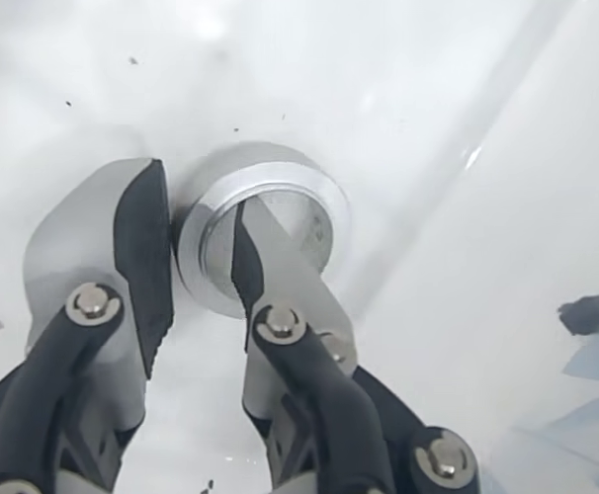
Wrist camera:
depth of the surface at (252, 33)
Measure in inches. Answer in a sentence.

The camera sees the surface at (252, 33) at a depth of 4.7 inches.

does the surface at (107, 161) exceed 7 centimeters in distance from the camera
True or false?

true

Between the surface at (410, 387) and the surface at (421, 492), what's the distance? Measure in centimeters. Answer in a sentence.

The distance of the surface at (410, 387) from the surface at (421, 492) is about 13.9 centimeters.

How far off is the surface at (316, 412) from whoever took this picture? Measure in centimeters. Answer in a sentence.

The surface at (316, 412) has a depth from the camera of 8.0 centimeters.

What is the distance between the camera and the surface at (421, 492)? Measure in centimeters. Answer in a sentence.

The surface at (421, 492) appears at a camera distance of 7.8 centimeters.

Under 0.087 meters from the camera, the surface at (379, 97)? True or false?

false

